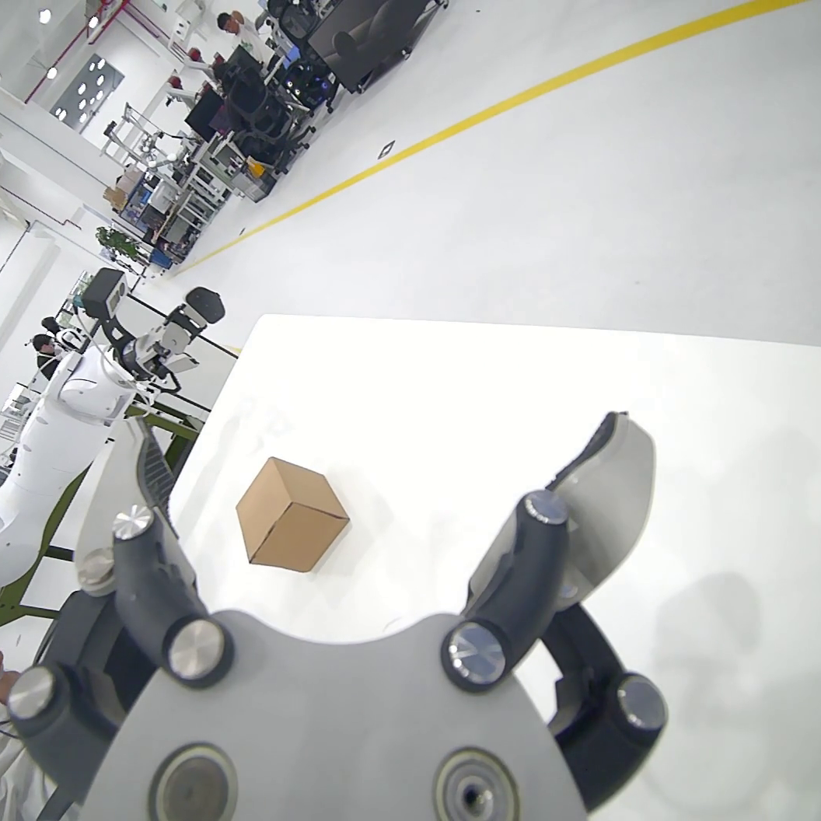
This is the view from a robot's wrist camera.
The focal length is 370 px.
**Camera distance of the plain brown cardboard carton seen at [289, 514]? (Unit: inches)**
14.5 inches.

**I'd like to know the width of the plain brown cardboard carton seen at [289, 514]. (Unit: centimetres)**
11.1 centimetres.

